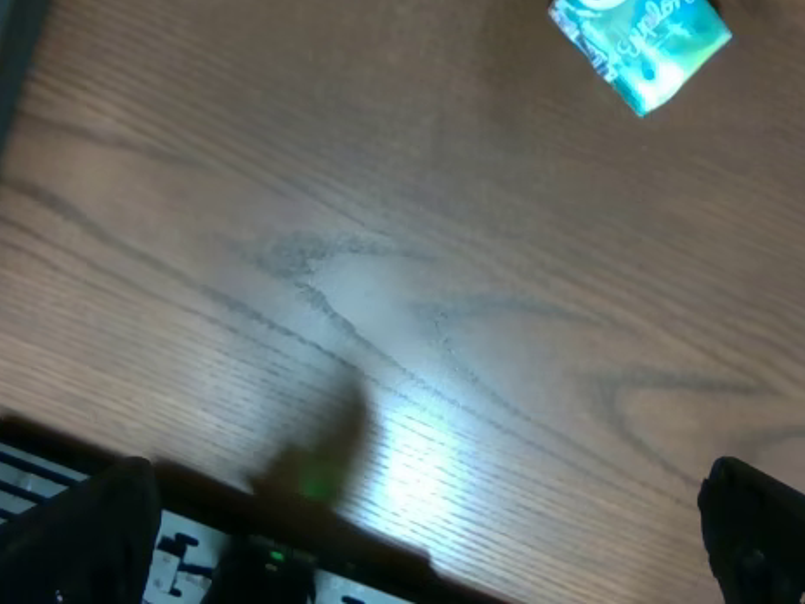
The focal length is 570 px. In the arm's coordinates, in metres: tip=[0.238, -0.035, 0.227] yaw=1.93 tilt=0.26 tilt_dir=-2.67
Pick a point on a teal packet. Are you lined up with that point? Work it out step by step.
Teal packet: at (646, 28)
Spot straight below the gripper: (434, 268)
Error right in the image ≈ 0.101 m
Error up in the image ≈ 0.124 m
Image right, in the arm's axes = (cos(yaw), sin(yaw)) = (cos(1.93), sin(1.93)) = (-0.352, 0.936)
Image up, in the arm's axes = (-sin(yaw), cos(yaw)) = (-0.936, -0.352)
Move = error right · image right + error up · image up = 0.101 · (-0.352, 0.936) + 0.124 · (-0.936, -0.352) = (-0.152, 0.051) m
Goal = tip + move = (0.238, -0.035) + (-0.152, 0.051) = (0.086, 0.016) m
Distance to move = √((-0.152)² + 0.051²) = 0.160 m
Lined up (within 0.02 m)? 0.160 ≥ 0.02, so no
